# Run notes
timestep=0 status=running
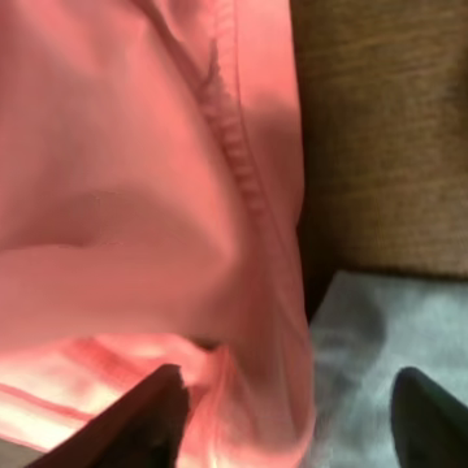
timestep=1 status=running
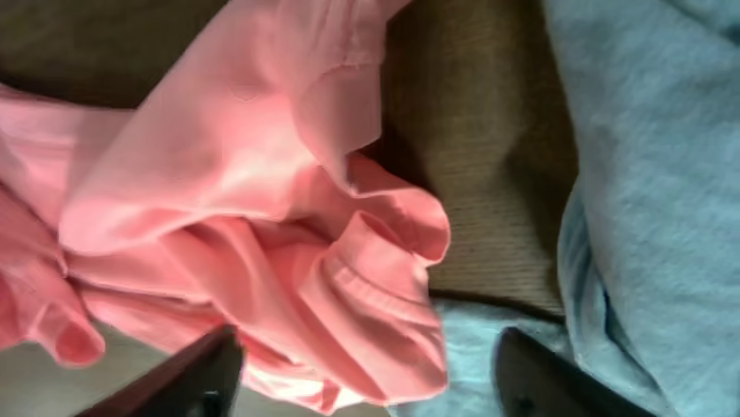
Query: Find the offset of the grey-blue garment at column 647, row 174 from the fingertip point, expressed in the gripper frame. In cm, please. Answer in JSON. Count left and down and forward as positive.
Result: {"left_cm": -5.8, "down_cm": -4.6, "forward_cm": 0.0}
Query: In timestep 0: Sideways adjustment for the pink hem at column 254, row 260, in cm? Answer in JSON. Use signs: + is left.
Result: {"left_cm": 0.8}
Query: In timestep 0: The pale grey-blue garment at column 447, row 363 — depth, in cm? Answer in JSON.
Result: {"result_cm": 10.6}
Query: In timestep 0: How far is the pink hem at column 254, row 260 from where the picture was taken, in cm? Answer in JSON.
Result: {"result_cm": 10.8}
